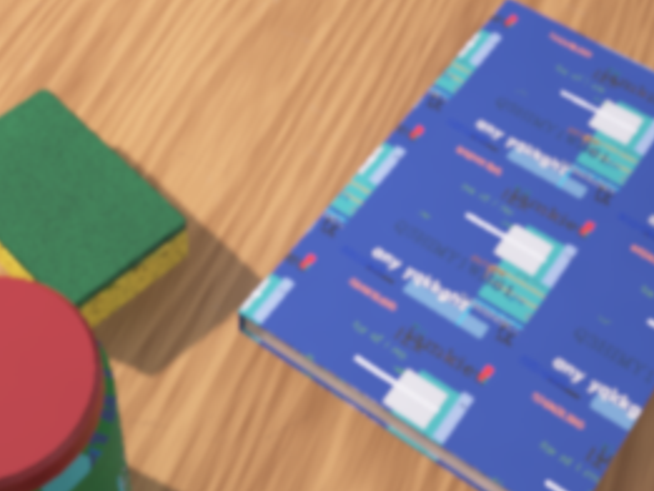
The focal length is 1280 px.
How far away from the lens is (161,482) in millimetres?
507

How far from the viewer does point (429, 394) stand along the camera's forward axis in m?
0.517

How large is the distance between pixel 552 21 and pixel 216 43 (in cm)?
16.6

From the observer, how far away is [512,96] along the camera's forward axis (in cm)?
60.2

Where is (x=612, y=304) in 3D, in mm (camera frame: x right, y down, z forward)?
(118, 24, 545)

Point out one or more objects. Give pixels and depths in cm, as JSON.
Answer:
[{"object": "book", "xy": [522, 261], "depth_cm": 55.3}, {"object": "sponge", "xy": [61, 206], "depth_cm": 53.9}, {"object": "jar", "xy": [3, 449], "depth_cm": 37.3}]

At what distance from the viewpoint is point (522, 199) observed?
57.1cm

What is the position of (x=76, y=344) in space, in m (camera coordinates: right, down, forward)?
(-0.077, 0.030, 0.393)

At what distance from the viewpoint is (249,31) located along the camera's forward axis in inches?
25.05

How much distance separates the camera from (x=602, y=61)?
0.618m

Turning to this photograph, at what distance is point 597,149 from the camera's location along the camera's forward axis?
0.589 meters

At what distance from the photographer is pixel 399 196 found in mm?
568
